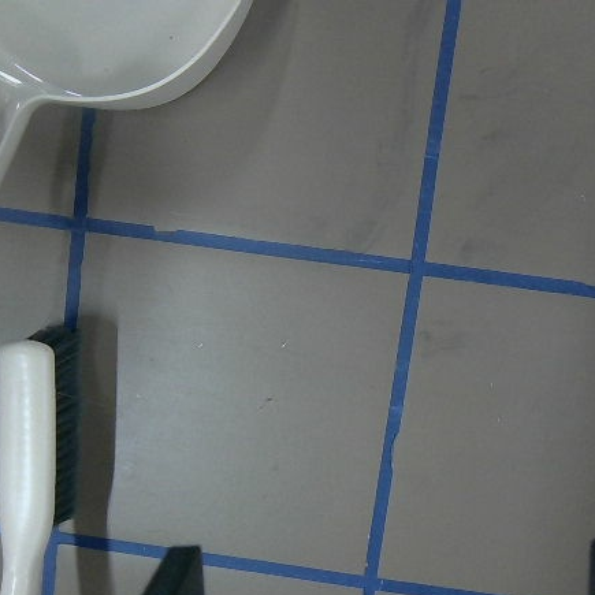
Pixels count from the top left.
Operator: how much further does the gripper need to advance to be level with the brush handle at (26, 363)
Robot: 25.3 centimetres
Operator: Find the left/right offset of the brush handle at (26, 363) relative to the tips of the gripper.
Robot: 22.3 centimetres left
